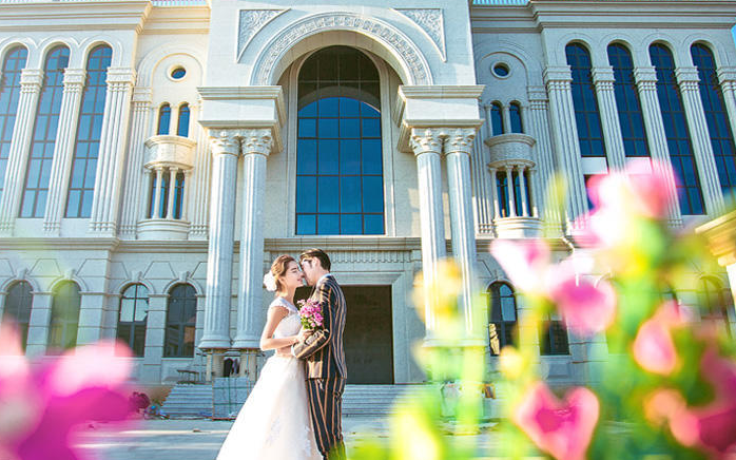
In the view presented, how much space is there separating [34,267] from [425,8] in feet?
49.1

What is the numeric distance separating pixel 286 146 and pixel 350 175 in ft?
7.93

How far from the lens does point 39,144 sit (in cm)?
1833

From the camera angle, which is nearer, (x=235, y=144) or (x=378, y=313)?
(x=235, y=144)

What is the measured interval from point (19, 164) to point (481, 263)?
1536cm

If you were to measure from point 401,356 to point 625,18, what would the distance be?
14.7m

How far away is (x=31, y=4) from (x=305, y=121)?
10801 millimetres

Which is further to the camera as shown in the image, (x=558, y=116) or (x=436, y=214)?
(x=558, y=116)

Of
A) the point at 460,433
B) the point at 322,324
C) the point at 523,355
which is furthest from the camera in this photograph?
the point at 322,324

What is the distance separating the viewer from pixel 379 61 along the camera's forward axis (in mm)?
19742

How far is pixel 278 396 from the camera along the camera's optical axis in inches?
147

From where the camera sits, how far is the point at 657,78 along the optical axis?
2014cm

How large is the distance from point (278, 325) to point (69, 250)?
617 inches

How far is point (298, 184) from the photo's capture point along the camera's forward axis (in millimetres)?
18561

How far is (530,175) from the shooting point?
61.8ft

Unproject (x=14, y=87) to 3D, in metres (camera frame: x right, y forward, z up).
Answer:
(-12.50, 19.05, 5.05)

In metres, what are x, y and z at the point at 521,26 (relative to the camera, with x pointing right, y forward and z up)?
(5.59, 20.55, 7.45)

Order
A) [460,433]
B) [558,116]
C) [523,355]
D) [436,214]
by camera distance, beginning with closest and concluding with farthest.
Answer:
1. [460,433]
2. [523,355]
3. [436,214]
4. [558,116]

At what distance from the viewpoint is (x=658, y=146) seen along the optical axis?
19162 mm

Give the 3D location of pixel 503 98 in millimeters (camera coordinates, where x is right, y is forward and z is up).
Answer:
(4727, 19736, 4626)

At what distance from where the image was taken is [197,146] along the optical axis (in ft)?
60.6

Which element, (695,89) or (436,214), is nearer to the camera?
(436,214)

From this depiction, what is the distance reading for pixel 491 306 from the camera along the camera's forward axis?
17174 mm
